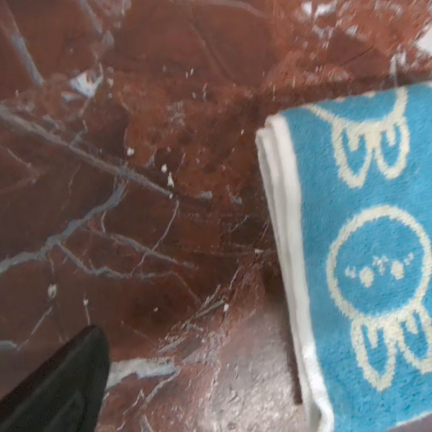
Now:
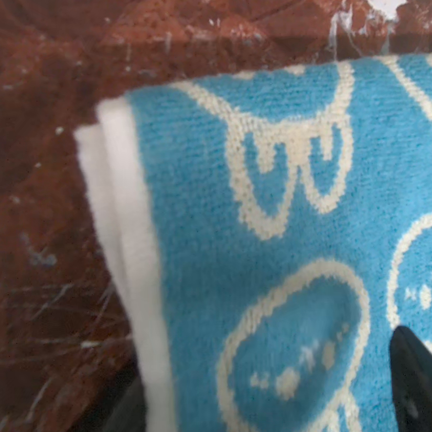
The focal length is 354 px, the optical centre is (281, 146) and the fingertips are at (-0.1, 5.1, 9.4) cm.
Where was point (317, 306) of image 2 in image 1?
[385, 234]
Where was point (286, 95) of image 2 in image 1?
[364, 108]
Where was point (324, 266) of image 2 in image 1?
[390, 210]
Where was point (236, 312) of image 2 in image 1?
[337, 228]
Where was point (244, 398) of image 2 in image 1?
[343, 284]
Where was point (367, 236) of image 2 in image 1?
[424, 197]
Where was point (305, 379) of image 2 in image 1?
[378, 277]
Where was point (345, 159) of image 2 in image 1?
[404, 145]
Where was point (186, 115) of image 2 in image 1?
[311, 120]
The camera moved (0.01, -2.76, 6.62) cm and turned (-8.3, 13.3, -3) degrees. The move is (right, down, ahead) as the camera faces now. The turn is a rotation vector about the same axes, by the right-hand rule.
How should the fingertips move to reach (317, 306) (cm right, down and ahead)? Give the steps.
Same point in image 1: (385, 234)
Lens distortion: small
Corrected for the turn = (385, 234) rotated by (8.3, -13.3, 3) degrees = (295, 182)
Shift in y = 182 − 306 = -124 px
Pixels from centre = 182 − 146 = 36 px
Depth = (focal length × move down − pixels from centre × move ahead) ÷ shift = (354 × (-2.76) − 36 × 6.62) ÷ (-124) = (-977.04 − 238.32) ÷ (-124) = -1215.36 ÷ (-124) = 9.8 cm
Right of the camera ≈ 1.0 cm
Down from the camera ≈ 4.2 cm
Offset = (right, down, depth) − fingertips = (1.0, 4.2, 9.8) − (-0.1, 5.1, 9.4) = (1.1, -0.9, 0.4) cm
Between the fingers? maybe
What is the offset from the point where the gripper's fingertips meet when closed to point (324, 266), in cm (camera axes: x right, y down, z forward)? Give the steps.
Same point in image 1: (390, 210)
Lens distortion: small
Corrected for the turn = (390, 210) rotated by (8.3, -13.3, 3) degrees = (302, 160)
Shift in y = 160 − 266 = -106 px
Pixels from centre = 160 − 146 = 14 px
Depth = (focal length × move down − pixels from centre × move ahead) ÷ shift = (354 × (-2.76) − 14 × 6.62) ÷ (-106) = (-977.04 − 92.68) ÷ (-106) = -1069.72 ÷ (-106) = 10.1 cm
Right of the camera ≈ 1.2 cm
Down from the camera ≈ 3.2 cm
Offset = (right, down, depth) − fingertips = (1.2, 3.2, 10.1) − (-0.1, 5.1, 9.4) = (1.3, -1.9, 0.7) cm
Between the fingers? maybe
